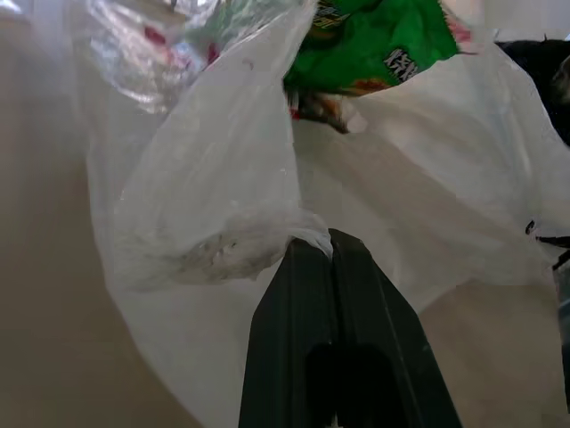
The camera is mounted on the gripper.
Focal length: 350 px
Seen from the camera, point [259, 331] lies at a depth of 6.3 cm.
Out of point [345, 296] and point [199, 244], closest to the camera is point [345, 296].
The distance between the lens and point [223, 259] is 9.6 cm.
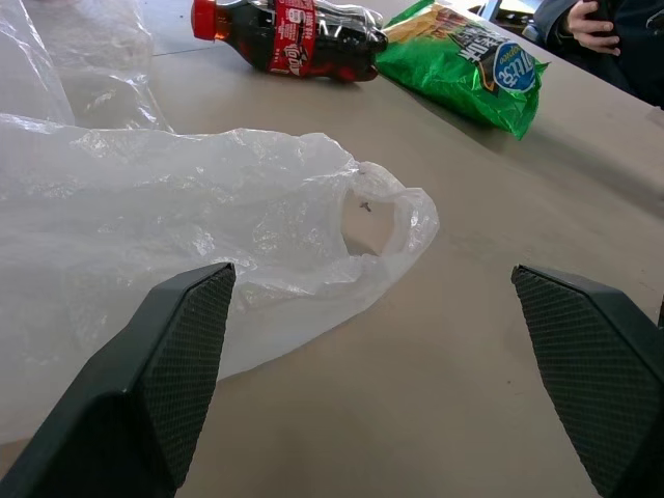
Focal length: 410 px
Seen from the camera, point [288, 199] lies at a depth of 15.2 cm.
Out of point [541, 291] and point [380, 274], closest to the camera is point [541, 291].
The distance between the lens and point [564, 347] is 8.2 cm.
